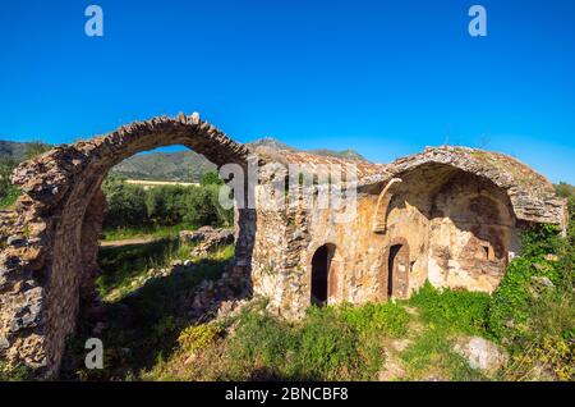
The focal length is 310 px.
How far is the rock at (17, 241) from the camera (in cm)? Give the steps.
Endpoints: (7, 239), (25, 241)
Physical span ≈ 29.8 cm
Apparent span = √((25 − 7)² + (241 − 239)²) = 18 px
Distance = focal length × physical span ÷ apparent span = 310 × 29.8 ÷ 18 = 513.2 cm
